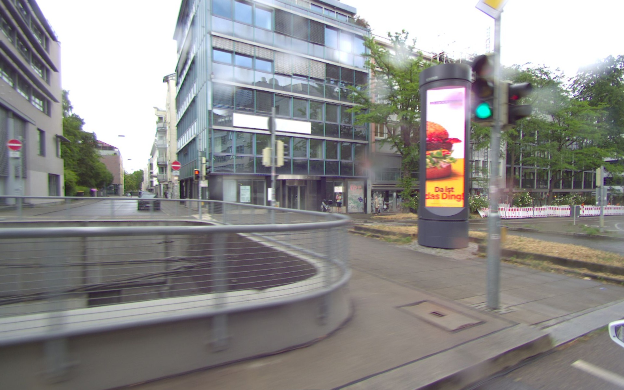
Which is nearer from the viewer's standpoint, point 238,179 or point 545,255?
point 545,255

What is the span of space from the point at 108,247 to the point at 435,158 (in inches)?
377

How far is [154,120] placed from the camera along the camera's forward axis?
5339 cm

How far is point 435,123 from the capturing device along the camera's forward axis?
30.4ft

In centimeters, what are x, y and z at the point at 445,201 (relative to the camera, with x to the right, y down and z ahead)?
(379, 13, 923)

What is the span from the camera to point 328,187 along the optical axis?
32.6m

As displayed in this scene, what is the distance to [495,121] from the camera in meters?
4.27

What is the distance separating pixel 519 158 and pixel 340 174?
23.6 metres

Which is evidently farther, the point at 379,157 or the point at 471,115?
the point at 379,157

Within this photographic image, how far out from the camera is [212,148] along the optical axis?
22.3 metres

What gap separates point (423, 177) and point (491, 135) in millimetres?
5195

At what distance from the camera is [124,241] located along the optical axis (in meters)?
9.15

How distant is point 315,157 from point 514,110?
2264 centimetres

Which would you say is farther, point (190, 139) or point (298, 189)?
point (190, 139)

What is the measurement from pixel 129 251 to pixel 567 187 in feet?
197

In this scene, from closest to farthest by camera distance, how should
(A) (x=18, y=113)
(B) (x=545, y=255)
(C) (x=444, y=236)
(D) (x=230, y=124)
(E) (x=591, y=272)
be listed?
1. (E) (x=591, y=272)
2. (B) (x=545, y=255)
3. (C) (x=444, y=236)
4. (D) (x=230, y=124)
5. (A) (x=18, y=113)

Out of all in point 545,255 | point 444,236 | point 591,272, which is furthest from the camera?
point 444,236

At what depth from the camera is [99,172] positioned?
69.4 m

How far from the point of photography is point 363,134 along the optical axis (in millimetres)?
29488

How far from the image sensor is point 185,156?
3087 cm

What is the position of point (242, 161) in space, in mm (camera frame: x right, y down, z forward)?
(-5269, -2547, 23419)

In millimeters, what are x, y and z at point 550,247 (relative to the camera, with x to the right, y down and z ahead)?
(5772, 1170, 7813)

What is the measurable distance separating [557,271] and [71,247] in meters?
11.6
